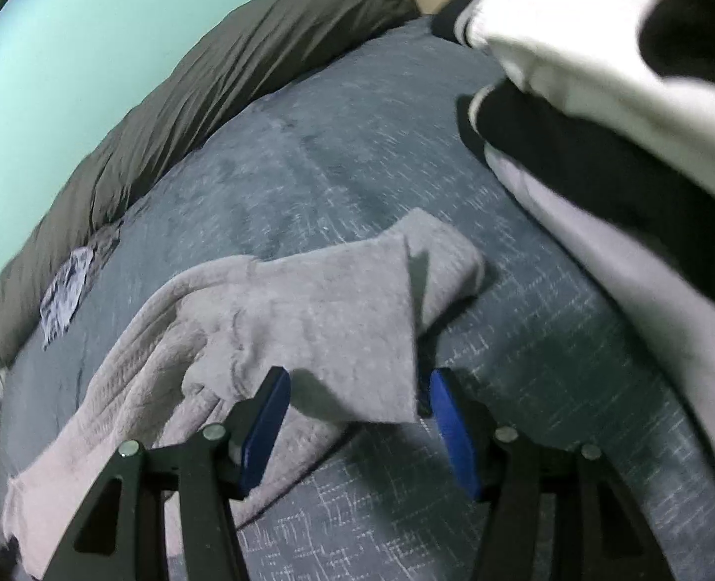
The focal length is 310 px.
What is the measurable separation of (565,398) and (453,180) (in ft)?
0.513

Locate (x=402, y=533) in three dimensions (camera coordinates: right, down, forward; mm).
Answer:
(19, 105, 99)

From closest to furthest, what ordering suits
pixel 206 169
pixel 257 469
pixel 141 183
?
pixel 257 469
pixel 206 169
pixel 141 183

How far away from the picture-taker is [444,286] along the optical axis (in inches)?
5.03

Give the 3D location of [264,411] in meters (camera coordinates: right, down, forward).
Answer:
(-0.029, 0.038, 0.088)

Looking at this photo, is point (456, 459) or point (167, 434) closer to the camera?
point (456, 459)

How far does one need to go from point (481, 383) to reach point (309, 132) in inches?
13.21

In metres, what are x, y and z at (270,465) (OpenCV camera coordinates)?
(-0.042, 0.085, 0.125)

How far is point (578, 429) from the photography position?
90 mm

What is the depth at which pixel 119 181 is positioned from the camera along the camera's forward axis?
1.587ft

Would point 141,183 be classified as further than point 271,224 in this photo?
Yes

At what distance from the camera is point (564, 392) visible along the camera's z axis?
10.1cm

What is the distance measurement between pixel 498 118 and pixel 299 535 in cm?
23.6

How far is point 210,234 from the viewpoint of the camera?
29.7cm

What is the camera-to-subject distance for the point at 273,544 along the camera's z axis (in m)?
0.115

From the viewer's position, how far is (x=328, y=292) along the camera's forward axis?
0.456 feet

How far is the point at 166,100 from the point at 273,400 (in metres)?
0.688

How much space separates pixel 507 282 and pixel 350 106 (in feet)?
1.016

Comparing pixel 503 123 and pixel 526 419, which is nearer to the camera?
pixel 526 419

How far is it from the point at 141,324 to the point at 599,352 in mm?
265

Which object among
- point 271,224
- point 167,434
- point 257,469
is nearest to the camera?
point 257,469

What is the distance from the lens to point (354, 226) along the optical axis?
209mm

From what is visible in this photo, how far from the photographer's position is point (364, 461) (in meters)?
0.125
